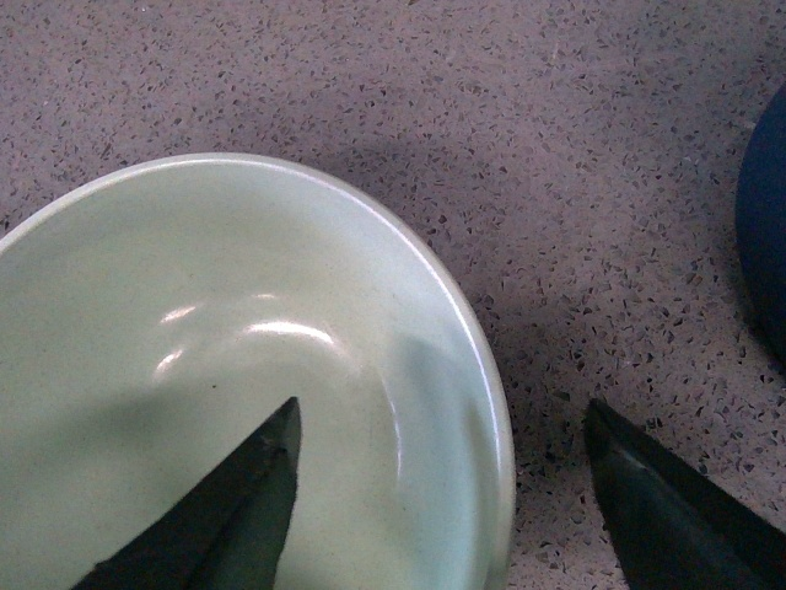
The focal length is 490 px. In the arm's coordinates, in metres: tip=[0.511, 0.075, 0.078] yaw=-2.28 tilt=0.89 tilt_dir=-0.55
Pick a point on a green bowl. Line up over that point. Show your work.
Green bowl: at (189, 291)
Spot straight below the gripper: (443, 424)
Error right in the image ≈ -0.068 m
Error up in the image ≈ 0.034 m
Image right, in the arm's axes = (cos(yaw), sin(yaw)) = (cos(-2.28), sin(-2.28)) = (-0.651, -0.759)
Image up, in the arm's axes = (-sin(yaw), cos(yaw)) = (0.759, -0.651)
Move = error right · image right + error up · image up = -0.068 · (-0.651, -0.759) + 0.034 · (0.759, -0.651) = (0.070, 0.029) m
Goal = tip + move = (0.511, 0.075) + (0.070, 0.029) = (0.581, 0.104) m
Distance to move = √(0.070² + 0.029²) = 0.076 m
Lined up before the move (within 0.02 m)? 0.076 ≥ 0.02, so no
